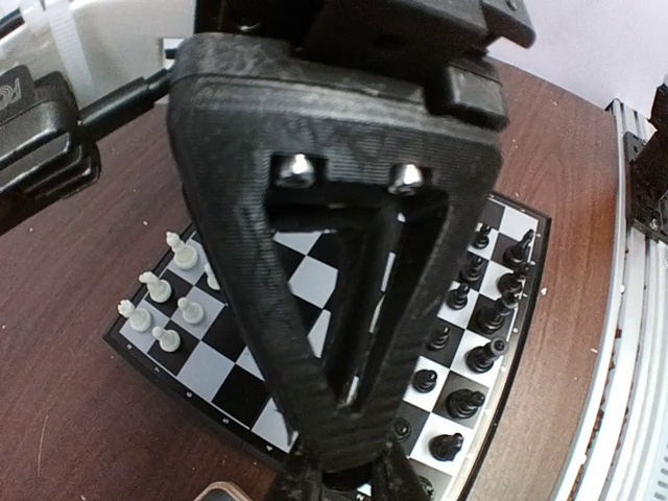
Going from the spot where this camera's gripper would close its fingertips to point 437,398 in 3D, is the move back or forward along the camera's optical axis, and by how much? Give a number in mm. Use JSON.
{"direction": "forward", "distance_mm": 116}

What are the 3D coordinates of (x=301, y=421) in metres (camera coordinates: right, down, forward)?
(-0.009, 0.033, 0.067)

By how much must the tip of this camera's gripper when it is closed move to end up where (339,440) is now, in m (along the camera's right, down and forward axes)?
(-0.002, -0.012, -0.021)

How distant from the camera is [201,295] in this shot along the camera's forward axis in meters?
0.246

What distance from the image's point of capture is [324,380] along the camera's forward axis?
0.220 feet

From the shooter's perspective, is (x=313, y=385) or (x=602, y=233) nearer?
(x=313, y=385)

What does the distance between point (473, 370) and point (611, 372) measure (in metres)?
0.143

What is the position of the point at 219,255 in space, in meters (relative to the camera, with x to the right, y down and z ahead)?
(-0.019, -0.001, 0.053)

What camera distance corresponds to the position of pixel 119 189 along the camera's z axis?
1.074 feet

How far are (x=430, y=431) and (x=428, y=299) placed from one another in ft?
0.539

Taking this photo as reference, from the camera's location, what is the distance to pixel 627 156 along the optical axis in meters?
0.351

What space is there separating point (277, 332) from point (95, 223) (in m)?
0.351

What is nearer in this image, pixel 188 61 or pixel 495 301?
pixel 188 61

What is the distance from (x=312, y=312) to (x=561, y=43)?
0.568 metres

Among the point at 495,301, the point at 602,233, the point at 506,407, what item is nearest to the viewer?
the point at 506,407

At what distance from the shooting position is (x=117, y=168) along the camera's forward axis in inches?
13.56

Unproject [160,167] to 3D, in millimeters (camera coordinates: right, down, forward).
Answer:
(-200, -101, 341)

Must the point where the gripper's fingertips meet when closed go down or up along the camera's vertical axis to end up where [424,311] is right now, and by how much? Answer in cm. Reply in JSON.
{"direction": "up", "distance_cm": 4.2}

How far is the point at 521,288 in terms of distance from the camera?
0.242m

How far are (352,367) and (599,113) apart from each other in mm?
569

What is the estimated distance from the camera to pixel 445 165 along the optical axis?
0.207 feet

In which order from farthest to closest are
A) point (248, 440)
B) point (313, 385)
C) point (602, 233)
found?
point (602, 233)
point (248, 440)
point (313, 385)

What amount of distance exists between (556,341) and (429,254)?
24.0 cm

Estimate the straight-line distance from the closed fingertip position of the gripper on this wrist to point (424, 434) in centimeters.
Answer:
12.8

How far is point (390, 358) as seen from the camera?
73mm

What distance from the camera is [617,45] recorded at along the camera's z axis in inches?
14.63

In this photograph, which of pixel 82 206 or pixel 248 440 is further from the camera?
pixel 82 206
